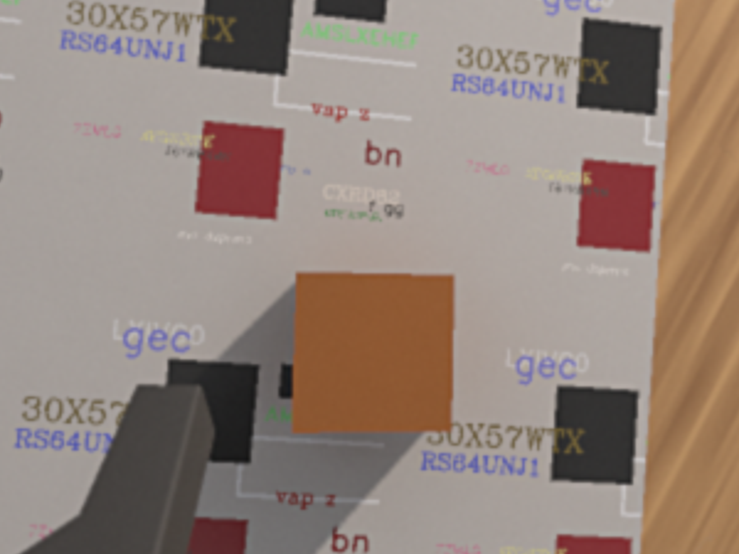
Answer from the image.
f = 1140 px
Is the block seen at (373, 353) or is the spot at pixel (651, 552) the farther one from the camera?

The spot at pixel (651, 552).

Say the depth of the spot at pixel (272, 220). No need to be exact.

About 256 millimeters.

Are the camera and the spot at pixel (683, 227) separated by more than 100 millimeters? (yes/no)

Yes.

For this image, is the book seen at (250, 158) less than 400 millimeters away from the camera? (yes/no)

Yes.

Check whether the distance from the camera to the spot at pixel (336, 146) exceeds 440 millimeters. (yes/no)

No.

